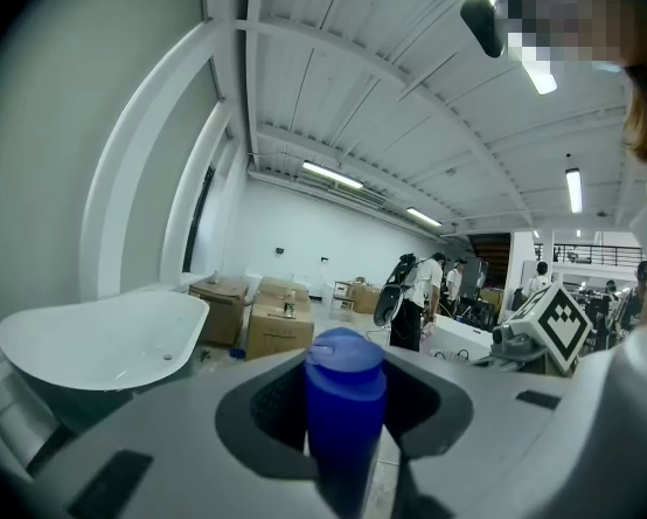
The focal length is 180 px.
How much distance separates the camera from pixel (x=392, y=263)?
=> 493.3cm
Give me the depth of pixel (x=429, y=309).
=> 162.4cm
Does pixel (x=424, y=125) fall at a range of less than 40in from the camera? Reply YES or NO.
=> NO
